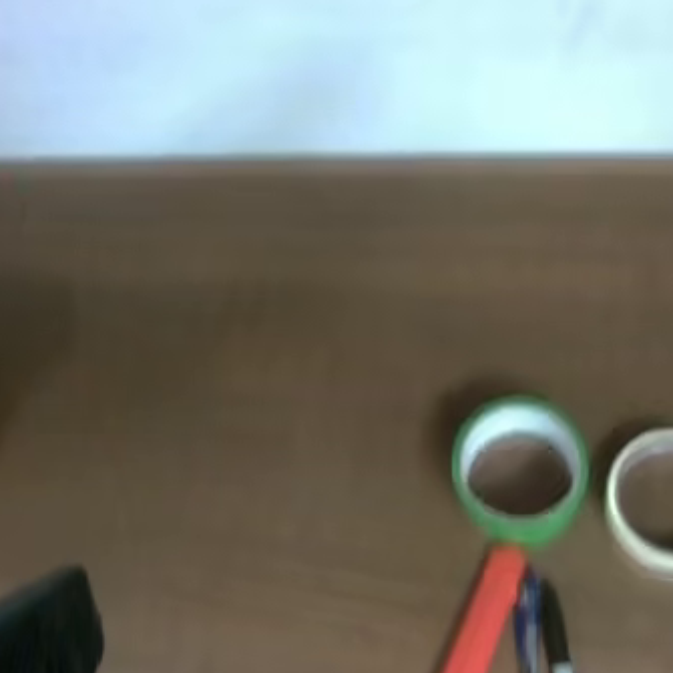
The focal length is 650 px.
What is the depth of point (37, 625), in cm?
7.8
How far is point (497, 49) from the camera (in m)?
0.507
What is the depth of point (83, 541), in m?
0.509
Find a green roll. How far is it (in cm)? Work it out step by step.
Position in the image: (515, 418)
Edges: (472, 518), (569, 422)
Size in the image = √((569 − 472)² + (518 − 422)²) = 136 px
True size ≈ 9.3 cm
Depth = focal length × true size / size in the image = 650 × 9.3 / 136 = 44.4 cm
